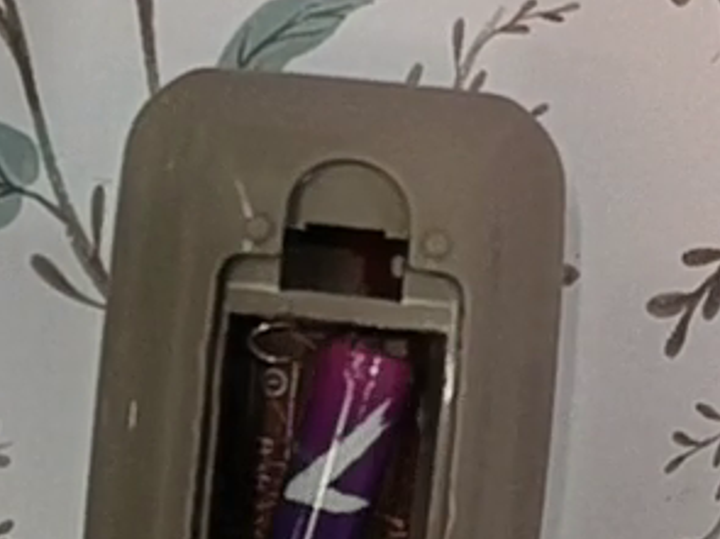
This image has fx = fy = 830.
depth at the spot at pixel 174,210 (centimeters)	8.1
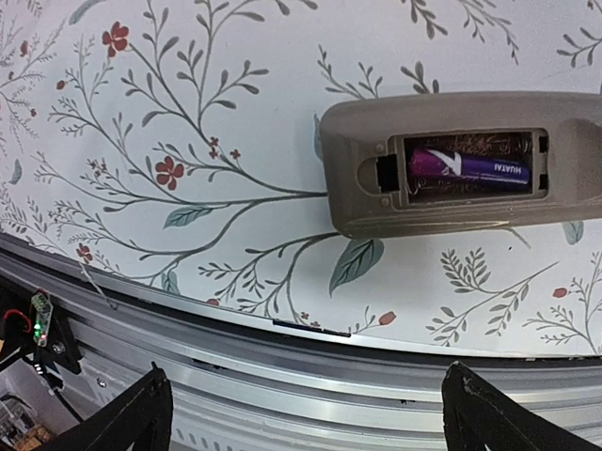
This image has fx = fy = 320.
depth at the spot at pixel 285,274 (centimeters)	14.3
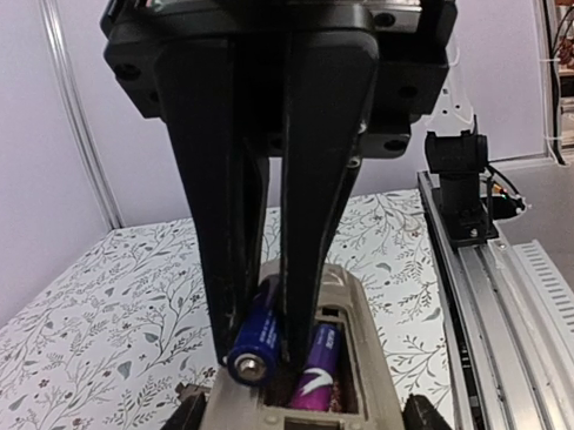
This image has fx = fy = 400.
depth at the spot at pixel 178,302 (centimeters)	54.1
